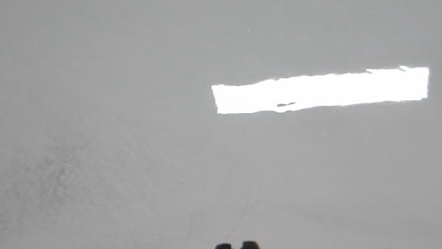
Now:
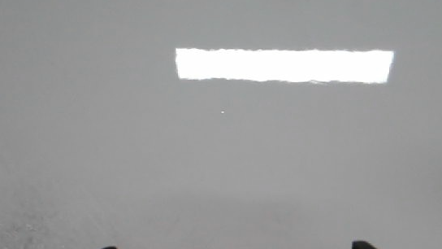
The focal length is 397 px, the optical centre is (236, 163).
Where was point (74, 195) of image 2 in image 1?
[104, 125]
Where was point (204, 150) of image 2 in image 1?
[232, 70]
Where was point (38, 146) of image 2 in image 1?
[70, 85]
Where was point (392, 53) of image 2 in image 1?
out of view
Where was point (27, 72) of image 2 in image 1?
[59, 21]
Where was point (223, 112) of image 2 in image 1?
[248, 33]
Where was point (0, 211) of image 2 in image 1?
[33, 146]
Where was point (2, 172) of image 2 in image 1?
[35, 112]
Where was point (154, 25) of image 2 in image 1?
out of view
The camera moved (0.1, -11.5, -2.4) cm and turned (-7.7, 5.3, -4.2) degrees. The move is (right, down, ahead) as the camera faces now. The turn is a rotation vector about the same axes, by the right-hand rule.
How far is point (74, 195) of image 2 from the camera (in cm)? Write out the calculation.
In image 1: (104, 125)
Lens distortion: small
With the camera's turn undone = (104, 125) rotated by (7.7, -5.3, 4.2) degrees = (63, 56)
Shift in y = 56 - 195 = -139 px
Pixels from centre = 56 - 163 = -107 px
Depth = (focal length * move down - pixels from centre * move ahead) / shift = (397 * (-11.5) - (-107) * (-2.4)) / (-139) = (-4565.5 - 256.8) / (-139) = -4822.3 / (-139) = 34.7 cm
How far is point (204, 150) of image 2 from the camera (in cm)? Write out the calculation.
In image 1: (232, 70)
Lens distortion: small
With the camera's turn undone = (232, 70) rotated by (7.7, -5.3, 4.2) degrees = (203, 10)
Shift in y = 10 - 150 = -140 px
Pixels from centre = 10 - 163 = -153 px
Depth = (focal length * move down - pixels from centre * move ahead) / shift = (397 * (-11.5) - (-153) * (-2.4)) / (-140) = (-4565.5 - 367.2) / (-140) = -4932.7 / (-140) = 35.2 cm
